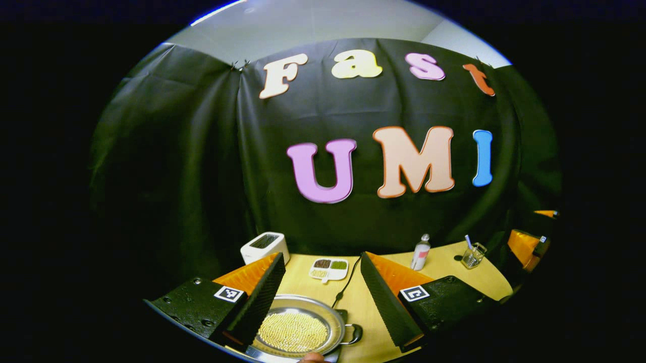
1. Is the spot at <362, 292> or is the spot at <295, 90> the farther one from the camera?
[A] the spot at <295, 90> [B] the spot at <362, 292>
[A]
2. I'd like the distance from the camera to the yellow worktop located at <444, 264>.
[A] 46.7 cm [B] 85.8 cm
[A]
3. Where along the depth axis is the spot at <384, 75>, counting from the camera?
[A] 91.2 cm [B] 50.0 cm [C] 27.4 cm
[B]
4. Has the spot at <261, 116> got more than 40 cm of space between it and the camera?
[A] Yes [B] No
[A]
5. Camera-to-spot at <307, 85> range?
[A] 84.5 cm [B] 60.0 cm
[B]
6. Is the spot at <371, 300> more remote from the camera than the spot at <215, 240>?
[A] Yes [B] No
[B]
